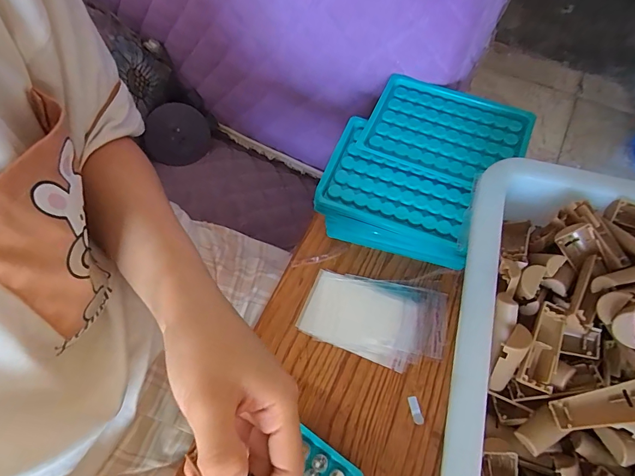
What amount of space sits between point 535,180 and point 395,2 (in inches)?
7.24

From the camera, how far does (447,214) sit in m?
0.31

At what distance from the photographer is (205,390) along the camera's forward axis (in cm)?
18.4

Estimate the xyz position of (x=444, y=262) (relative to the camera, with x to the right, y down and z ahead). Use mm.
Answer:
(115, 22, 351)

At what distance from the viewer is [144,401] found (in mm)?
300

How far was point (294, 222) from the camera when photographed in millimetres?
497

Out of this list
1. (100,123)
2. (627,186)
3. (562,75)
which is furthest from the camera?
(562,75)

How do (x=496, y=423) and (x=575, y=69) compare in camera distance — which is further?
(x=575, y=69)

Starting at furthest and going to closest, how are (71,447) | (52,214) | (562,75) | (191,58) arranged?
(562,75)
(191,58)
(71,447)
(52,214)

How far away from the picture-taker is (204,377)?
187mm

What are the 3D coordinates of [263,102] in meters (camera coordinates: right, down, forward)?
(-0.066, -0.165, 0.475)

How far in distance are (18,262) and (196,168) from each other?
357mm

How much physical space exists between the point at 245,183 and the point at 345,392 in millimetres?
305

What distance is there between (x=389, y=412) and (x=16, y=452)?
247mm

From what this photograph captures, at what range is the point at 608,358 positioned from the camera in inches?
8.99

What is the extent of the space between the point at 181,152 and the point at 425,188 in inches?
13.75

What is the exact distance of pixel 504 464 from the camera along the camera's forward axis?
0.24m

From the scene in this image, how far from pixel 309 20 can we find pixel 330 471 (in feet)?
1.26

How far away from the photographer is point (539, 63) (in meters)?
1.11

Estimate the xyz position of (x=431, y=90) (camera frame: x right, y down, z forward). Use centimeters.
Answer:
(10.4, -13.4, 35.2)

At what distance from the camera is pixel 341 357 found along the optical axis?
0.34 m

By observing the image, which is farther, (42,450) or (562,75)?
(562,75)
